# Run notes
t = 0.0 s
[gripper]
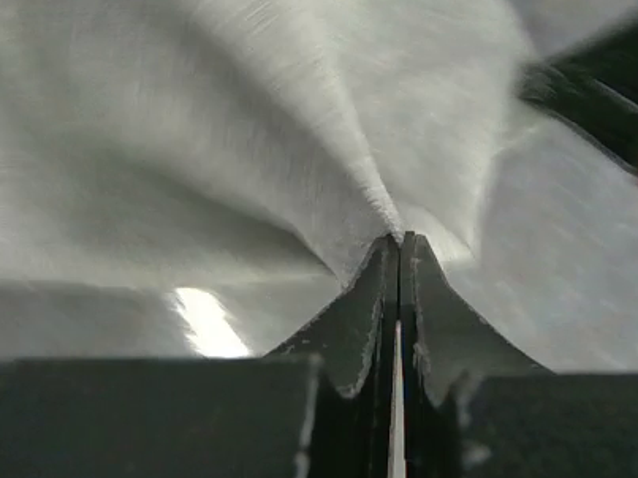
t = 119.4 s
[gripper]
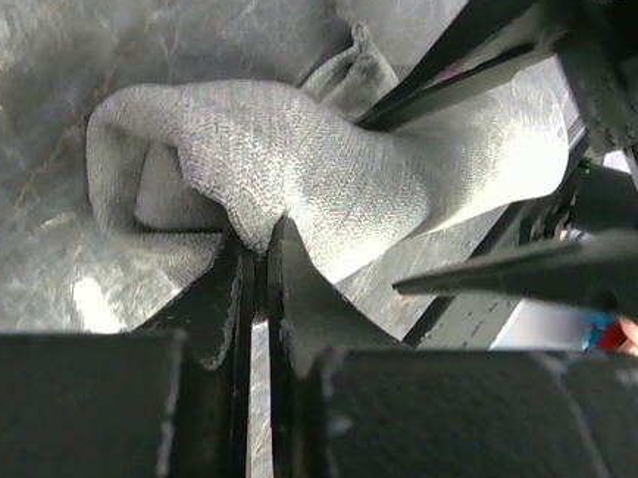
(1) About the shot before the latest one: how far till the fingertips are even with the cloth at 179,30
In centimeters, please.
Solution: 8.8cm
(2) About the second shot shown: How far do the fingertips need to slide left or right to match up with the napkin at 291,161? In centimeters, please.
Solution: 0.7cm to the right
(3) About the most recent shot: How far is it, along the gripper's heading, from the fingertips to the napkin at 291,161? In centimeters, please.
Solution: 1.5cm
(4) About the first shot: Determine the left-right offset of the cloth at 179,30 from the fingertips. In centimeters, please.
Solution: 7.5cm to the left
